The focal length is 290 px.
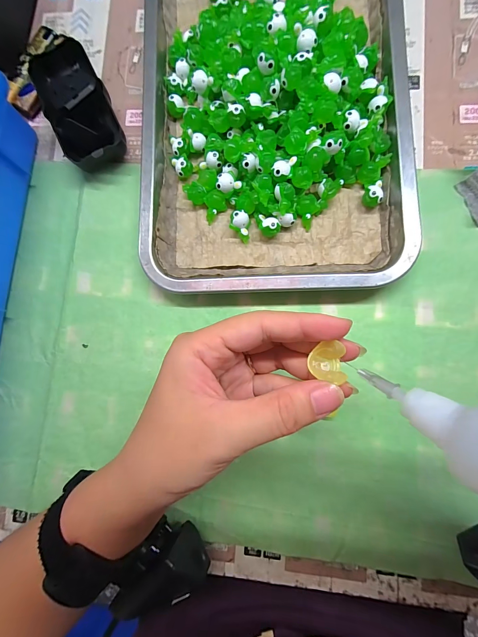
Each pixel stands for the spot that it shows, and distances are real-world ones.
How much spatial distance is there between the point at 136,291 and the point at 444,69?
0.32 metres

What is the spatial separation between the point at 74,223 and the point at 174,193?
0.09 m

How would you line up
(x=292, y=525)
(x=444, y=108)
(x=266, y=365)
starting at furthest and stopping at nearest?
(x=444, y=108) > (x=292, y=525) > (x=266, y=365)

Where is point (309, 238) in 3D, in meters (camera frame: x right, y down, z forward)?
(0.057, -0.065, 0.236)

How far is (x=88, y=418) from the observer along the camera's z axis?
241 millimetres

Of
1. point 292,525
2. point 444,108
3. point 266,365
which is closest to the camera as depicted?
point 266,365

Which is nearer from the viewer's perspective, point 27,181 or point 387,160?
point 387,160

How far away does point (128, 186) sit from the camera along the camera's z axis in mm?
259

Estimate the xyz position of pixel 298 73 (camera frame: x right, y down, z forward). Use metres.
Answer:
(0.041, -0.172, 0.204)

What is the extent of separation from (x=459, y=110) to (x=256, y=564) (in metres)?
0.39

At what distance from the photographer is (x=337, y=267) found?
230mm

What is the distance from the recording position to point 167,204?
0.806 feet

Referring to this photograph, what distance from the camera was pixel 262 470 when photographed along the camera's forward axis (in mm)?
223

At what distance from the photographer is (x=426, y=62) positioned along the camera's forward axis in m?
0.25

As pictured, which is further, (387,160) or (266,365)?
(387,160)

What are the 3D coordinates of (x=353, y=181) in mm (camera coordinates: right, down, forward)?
(91, -109, 233)

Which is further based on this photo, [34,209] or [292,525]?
[34,209]

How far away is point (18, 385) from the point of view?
0.821 ft

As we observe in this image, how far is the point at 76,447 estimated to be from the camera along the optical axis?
0.791 feet

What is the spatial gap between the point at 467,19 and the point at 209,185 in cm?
26.0

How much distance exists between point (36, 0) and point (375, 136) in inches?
13.78

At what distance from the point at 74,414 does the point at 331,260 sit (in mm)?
245

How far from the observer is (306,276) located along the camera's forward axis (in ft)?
0.70
